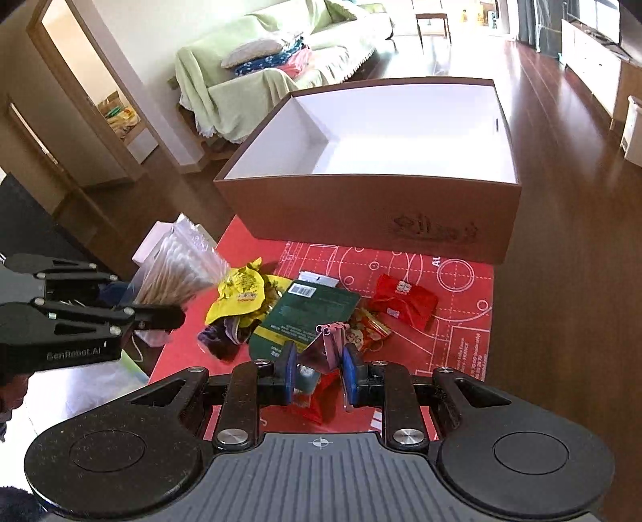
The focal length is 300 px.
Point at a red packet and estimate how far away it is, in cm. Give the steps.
Location: (409, 303)
Opposite edges: (396, 318), (410, 284)
Size in pixels = sqrt((410 - 396)^2 + (318 - 284)^2) = 37 px
True size ≈ 3.7 cm
Depth = focal length * true size / size in pixels = 300 * 3.7 / 37 = 30.0 cm
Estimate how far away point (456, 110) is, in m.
0.372
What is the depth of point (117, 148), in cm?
221.2
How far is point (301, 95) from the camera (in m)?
0.448
